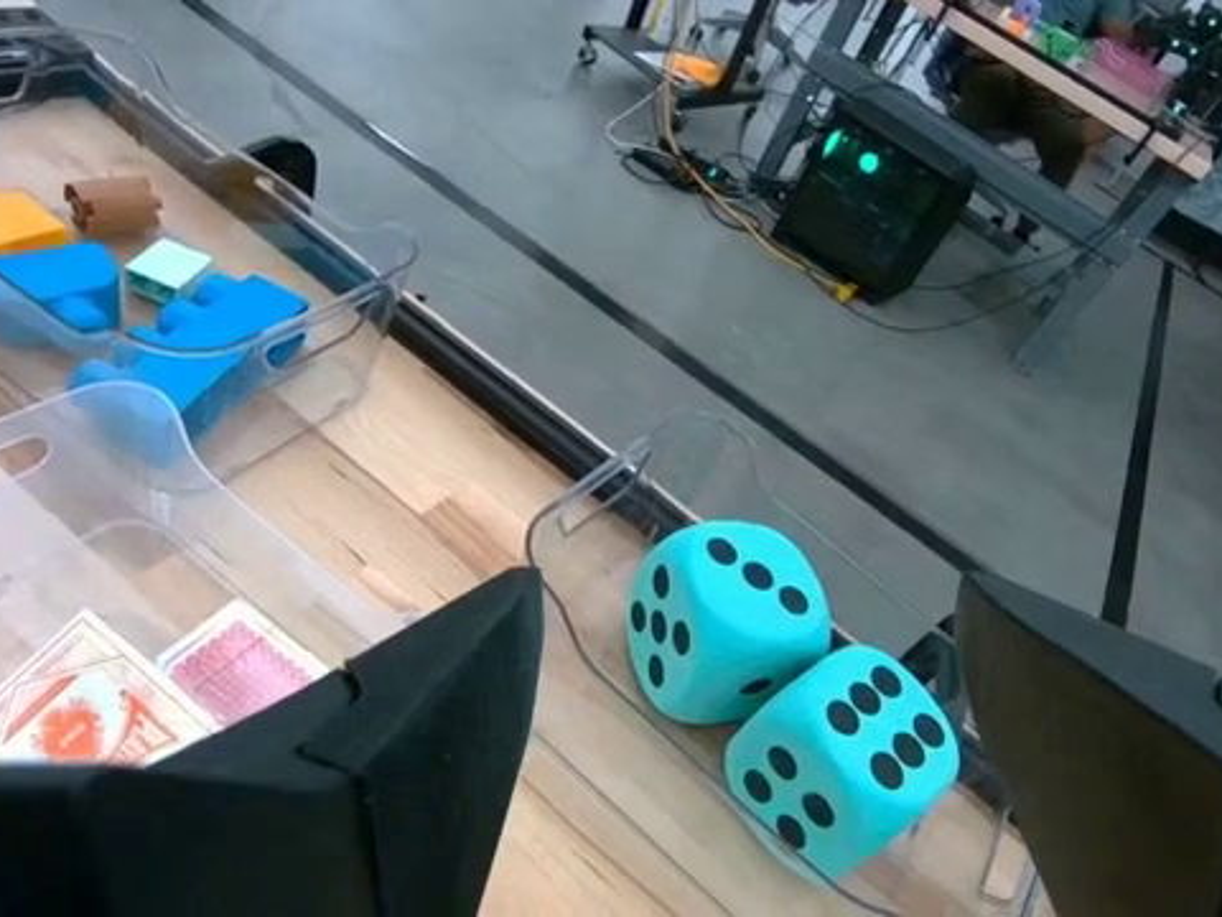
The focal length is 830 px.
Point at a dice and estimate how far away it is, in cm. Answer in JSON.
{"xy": [729, 625], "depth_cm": 39.2}
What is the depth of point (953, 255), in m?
3.31
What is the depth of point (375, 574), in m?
0.43
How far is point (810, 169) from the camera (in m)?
2.83
